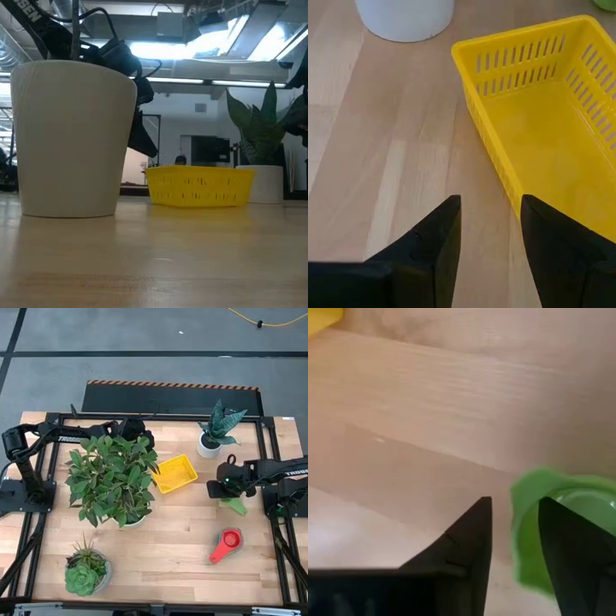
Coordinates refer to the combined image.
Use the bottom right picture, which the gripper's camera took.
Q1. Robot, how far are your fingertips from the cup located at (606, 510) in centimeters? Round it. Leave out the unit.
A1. 3

